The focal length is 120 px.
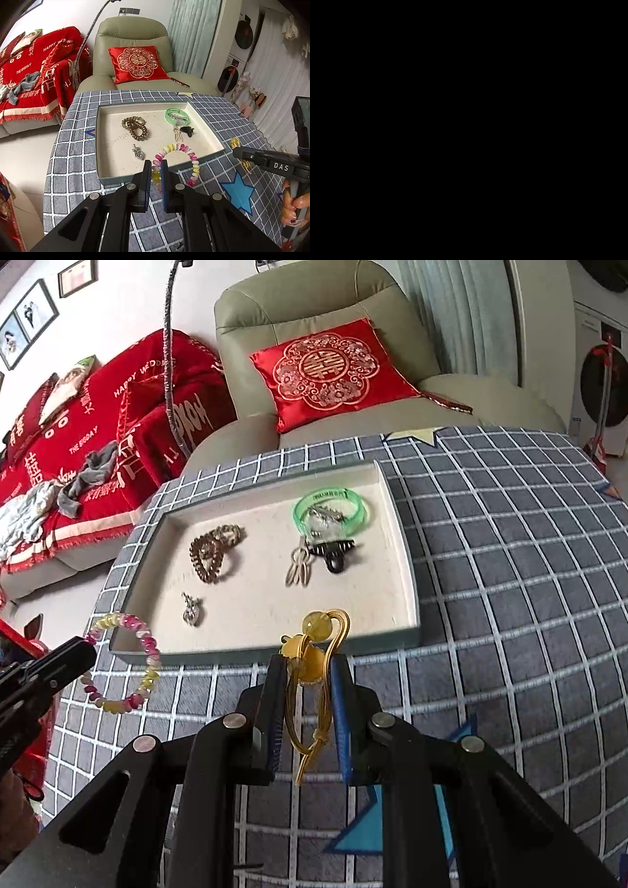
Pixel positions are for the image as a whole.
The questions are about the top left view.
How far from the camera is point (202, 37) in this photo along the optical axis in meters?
0.743

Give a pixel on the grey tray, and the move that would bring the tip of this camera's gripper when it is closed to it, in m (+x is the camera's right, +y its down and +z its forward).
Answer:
[109,179], offset (-0.077, 0.041, 0.043)

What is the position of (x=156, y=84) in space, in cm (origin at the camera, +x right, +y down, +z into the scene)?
(0.4, -32.3, 75.3)

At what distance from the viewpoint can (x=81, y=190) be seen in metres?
0.172

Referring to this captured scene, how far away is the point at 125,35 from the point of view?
783mm

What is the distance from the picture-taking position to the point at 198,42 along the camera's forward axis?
0.805 metres

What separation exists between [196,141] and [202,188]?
0.128m

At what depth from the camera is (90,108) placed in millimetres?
336

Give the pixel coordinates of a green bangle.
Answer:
[176, 116]

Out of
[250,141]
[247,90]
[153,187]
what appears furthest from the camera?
[247,90]

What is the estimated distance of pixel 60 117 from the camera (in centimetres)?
69.8

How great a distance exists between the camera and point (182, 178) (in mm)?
227

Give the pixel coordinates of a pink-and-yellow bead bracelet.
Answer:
[175,153]

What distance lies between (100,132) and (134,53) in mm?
792

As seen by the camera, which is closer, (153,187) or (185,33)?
(153,187)

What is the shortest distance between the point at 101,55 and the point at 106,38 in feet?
0.586

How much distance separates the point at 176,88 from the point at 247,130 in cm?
51.3

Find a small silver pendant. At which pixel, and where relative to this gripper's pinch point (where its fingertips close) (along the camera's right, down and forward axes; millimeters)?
(137,152), offset (-38, 7, 117)

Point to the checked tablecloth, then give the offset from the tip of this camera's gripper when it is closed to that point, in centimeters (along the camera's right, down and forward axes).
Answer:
[73,174], offset (-16.6, 4.9, 5.5)

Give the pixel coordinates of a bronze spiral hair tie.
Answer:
[135,127]

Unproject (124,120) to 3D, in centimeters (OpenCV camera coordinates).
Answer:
(-8.4, -3.2, 30.4)

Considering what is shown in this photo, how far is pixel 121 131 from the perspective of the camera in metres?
0.284

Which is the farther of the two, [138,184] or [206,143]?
[206,143]
